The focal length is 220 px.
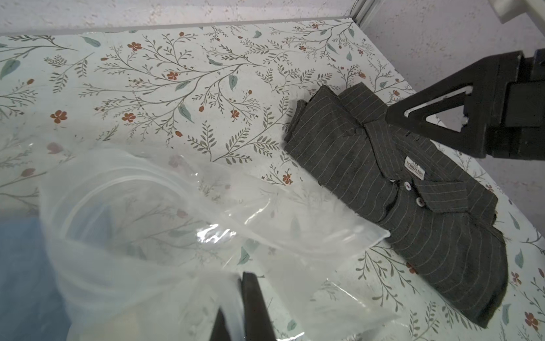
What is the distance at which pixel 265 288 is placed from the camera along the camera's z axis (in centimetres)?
22.5

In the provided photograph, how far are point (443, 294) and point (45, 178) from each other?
0.439 m

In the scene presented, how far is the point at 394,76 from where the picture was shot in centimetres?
45.3

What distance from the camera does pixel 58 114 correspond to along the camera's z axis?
22.1 centimetres

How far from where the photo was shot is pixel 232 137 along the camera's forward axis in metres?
0.283

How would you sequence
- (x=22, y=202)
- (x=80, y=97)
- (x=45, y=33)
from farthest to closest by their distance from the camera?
(x=45, y=33) → (x=80, y=97) → (x=22, y=202)

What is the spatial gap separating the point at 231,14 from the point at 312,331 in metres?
0.476

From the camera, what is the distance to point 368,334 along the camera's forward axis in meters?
0.236

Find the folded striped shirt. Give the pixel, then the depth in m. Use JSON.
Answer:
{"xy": [426, 225], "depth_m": 0.308}

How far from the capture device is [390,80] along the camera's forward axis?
0.442 metres

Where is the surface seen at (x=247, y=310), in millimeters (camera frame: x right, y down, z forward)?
(-8, 41, 70)

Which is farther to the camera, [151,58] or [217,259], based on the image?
[151,58]

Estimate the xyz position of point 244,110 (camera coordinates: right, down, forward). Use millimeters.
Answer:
(-41, -79, 306)

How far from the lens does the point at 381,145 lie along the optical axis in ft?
1.072

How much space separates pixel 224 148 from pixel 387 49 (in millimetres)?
523

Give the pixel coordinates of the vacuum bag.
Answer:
(138, 255)

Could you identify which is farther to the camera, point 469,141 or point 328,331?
point 328,331

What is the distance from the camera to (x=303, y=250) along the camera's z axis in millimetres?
255

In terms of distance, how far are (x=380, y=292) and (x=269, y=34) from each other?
0.401 meters
